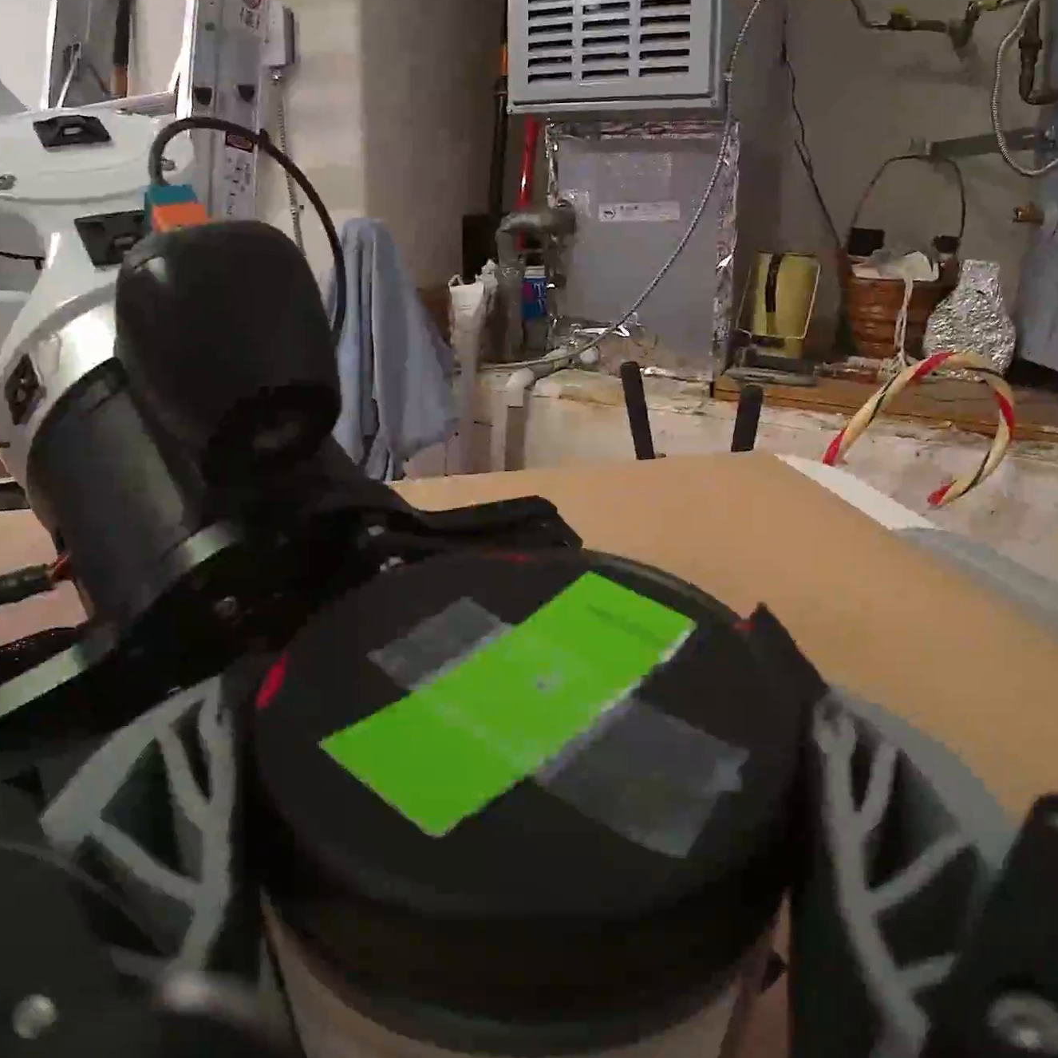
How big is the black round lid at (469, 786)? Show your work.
Real size ≈ 6.1 cm
Endpoints: (251, 789), (796, 784)
Size in the image = √((796 - 251)² + (789 - 784)²) = 545 px
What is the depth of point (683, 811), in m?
0.08
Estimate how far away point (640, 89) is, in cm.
117.7
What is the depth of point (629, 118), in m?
1.29
